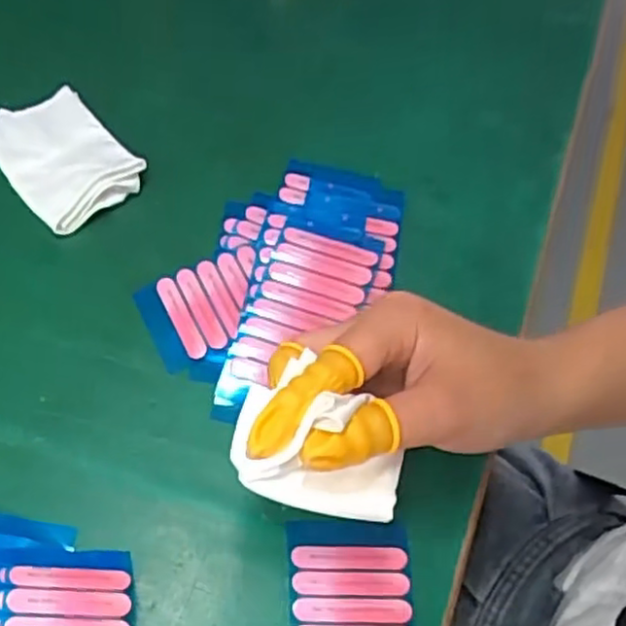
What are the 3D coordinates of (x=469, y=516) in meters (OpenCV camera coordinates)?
(0.070, 0.096, 0.328)

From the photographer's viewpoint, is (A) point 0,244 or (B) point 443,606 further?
(A) point 0,244

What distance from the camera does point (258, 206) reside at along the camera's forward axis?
16.31 inches

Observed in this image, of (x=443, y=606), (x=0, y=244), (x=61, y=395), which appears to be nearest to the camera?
(x=443, y=606)

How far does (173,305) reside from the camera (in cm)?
37.0

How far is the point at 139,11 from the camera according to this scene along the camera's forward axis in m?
0.719

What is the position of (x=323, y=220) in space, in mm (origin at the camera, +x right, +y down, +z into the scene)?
(1, -47, 409)

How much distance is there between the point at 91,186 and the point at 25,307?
0.081 meters

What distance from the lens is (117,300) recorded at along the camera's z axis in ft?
1.232

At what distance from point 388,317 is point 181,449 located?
0.400ft

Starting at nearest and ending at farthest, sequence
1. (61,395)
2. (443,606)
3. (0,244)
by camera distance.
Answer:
(443,606)
(61,395)
(0,244)

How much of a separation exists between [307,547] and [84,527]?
105 millimetres

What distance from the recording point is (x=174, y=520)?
0.310 m

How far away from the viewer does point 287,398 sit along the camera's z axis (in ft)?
0.829

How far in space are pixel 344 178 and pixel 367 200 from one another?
0.022 m

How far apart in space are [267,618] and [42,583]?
0.100 m

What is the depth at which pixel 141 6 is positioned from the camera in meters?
0.716

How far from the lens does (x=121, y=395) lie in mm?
344

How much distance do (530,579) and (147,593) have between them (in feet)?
0.842

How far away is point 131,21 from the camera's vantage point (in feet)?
2.383

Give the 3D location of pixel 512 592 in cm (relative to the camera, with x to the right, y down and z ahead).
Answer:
(12.1, 17.5, 43.4)

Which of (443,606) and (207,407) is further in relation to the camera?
(207,407)
